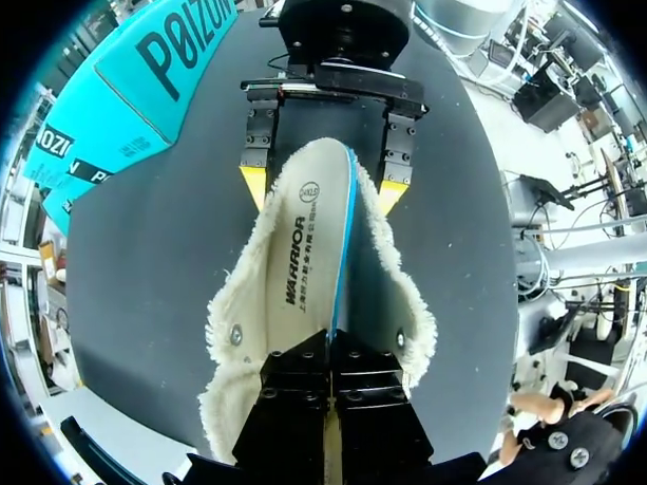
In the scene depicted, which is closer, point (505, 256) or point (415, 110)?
point (415, 110)

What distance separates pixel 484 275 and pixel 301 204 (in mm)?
181

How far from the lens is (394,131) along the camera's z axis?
135 mm

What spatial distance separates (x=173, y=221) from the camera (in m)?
0.184

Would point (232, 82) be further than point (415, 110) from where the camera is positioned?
Yes

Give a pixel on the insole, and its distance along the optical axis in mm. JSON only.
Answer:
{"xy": [299, 259], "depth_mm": 124}

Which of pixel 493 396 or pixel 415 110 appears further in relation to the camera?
pixel 493 396

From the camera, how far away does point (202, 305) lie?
0.563ft

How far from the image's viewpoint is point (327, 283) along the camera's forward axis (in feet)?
0.368

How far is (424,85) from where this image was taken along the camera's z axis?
0.688 ft

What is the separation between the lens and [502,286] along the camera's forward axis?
0.170 meters

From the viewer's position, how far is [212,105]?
8.16 inches

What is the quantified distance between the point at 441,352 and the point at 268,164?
0.210 m

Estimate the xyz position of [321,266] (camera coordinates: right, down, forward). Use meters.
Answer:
(-0.001, 0.013, 0.116)

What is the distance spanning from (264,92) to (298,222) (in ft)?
0.320

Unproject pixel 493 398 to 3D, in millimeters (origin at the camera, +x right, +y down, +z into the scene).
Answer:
(192, 175, 148)

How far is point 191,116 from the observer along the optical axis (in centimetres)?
20.6

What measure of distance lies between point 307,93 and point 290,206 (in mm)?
88
